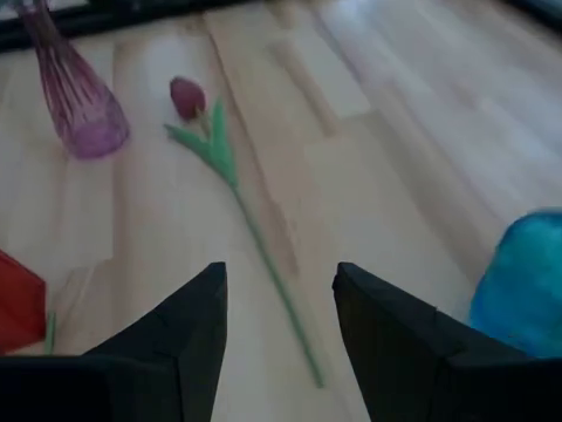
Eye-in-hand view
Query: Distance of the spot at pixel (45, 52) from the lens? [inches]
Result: That's 11.9 in.
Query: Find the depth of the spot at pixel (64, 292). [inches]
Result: Estimated at 10.8 in.
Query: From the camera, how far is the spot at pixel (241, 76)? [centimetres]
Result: 44.5 cm from the camera.
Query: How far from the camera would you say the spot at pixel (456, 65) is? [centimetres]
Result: Close to 44.1 cm.
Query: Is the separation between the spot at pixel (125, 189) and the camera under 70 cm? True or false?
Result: True.
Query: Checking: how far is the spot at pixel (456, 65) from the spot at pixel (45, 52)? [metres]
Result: My estimate is 0.417 m.
